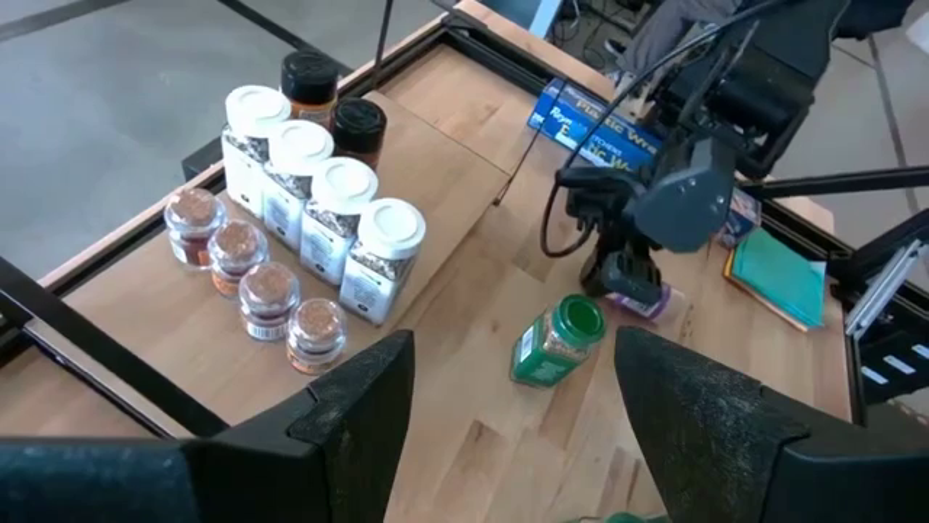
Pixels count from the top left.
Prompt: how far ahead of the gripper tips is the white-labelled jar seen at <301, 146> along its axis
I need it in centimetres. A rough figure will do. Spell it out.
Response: Twenty-four centimetres.

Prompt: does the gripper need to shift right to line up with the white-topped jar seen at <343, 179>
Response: No.

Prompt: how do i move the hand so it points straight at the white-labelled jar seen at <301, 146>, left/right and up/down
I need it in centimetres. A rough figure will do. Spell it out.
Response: Thirteen centimetres left, two centimetres up.

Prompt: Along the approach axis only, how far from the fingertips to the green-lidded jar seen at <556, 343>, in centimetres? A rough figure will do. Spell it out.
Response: Twenty-five centimetres.

